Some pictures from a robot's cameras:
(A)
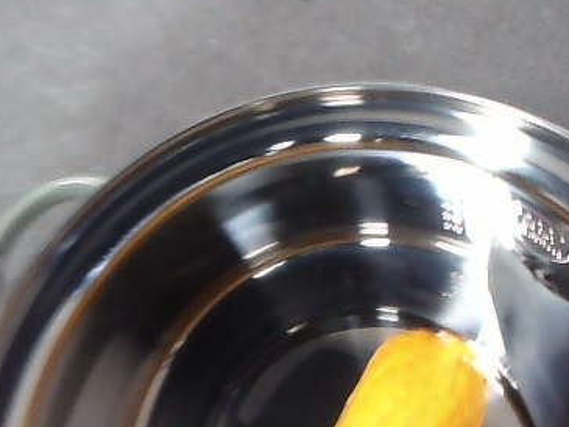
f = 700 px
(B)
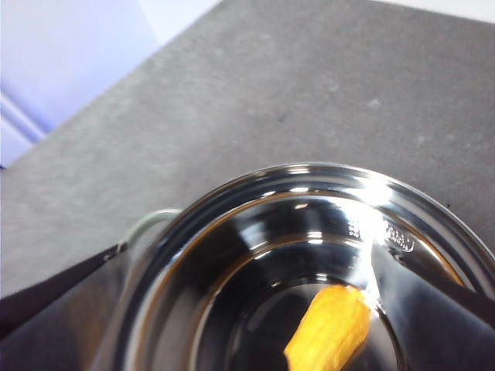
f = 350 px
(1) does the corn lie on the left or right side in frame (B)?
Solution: Right.
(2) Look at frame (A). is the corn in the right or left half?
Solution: Right.
